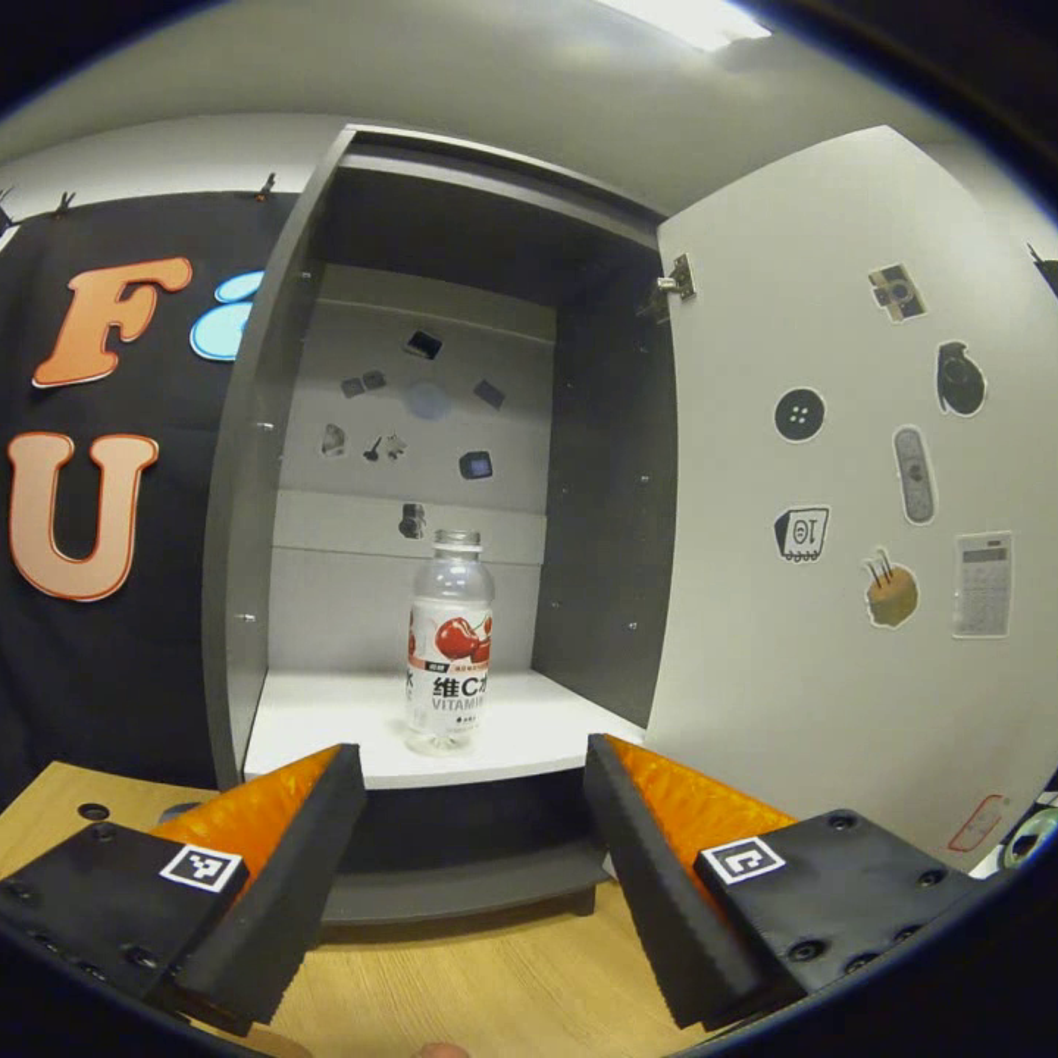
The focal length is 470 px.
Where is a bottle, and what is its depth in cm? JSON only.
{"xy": [451, 612], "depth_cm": 33.8}
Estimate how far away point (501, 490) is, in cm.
63.2
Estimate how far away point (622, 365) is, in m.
0.491
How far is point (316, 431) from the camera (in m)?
0.558
